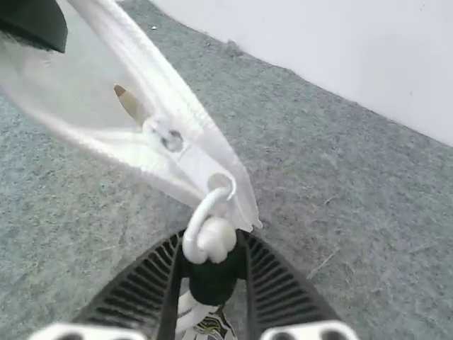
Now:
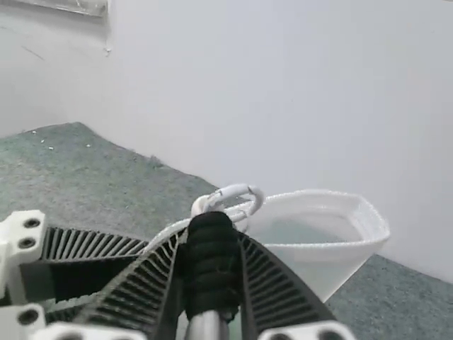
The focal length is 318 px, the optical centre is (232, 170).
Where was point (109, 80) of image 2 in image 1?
out of view
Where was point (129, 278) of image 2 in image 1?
on the gripper
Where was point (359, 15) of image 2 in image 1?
out of view
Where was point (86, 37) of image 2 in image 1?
out of view
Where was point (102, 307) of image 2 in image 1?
on the gripper
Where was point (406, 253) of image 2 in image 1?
out of view
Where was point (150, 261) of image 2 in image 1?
on the gripper
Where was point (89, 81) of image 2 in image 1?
out of view
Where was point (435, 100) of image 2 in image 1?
out of view
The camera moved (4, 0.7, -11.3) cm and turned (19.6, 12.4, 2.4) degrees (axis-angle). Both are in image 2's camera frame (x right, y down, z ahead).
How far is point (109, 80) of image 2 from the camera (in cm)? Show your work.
Same point in image 1: out of view, so can't triangulate
Estimated depth ≈ 75.4 cm
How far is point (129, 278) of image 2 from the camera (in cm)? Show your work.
Same point in image 1: it moves with the camera, so can't triangulate
Estimated depth ≈ 9.5 cm
